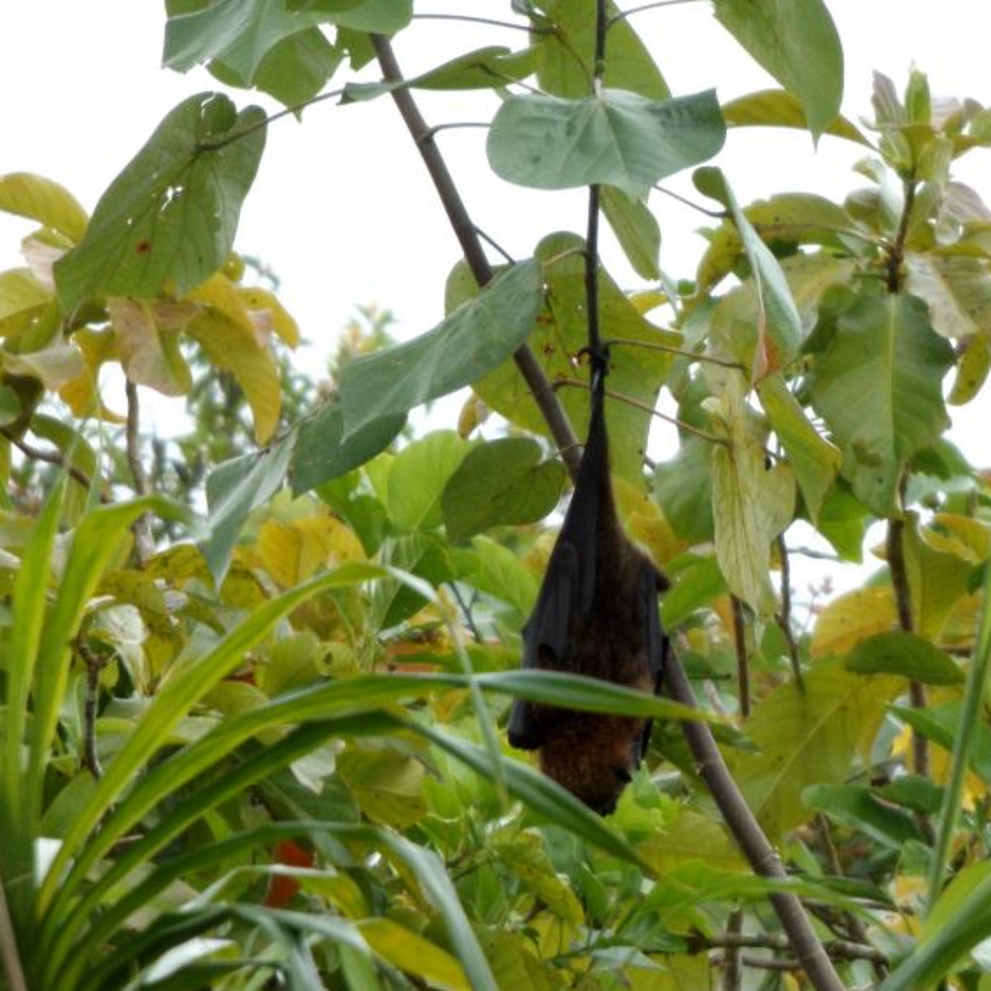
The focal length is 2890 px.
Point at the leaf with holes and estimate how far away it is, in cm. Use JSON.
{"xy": [603, 139], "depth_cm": 147.6}
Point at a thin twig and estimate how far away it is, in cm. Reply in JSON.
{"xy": [911, 629], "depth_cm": 197.9}
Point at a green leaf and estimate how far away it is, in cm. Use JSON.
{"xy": [415, 377], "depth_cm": 156.1}
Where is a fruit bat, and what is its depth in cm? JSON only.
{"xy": [590, 631], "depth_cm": 182.4}
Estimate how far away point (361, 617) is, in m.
1.98
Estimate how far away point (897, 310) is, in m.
1.81
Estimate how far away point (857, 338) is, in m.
1.80
